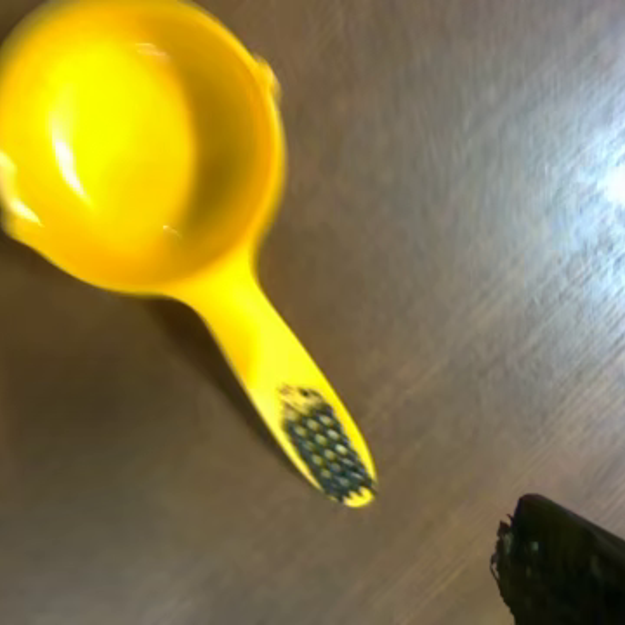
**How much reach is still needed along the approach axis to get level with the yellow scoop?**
3in

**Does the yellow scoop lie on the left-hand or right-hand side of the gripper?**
left

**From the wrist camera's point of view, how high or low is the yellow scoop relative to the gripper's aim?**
2in up

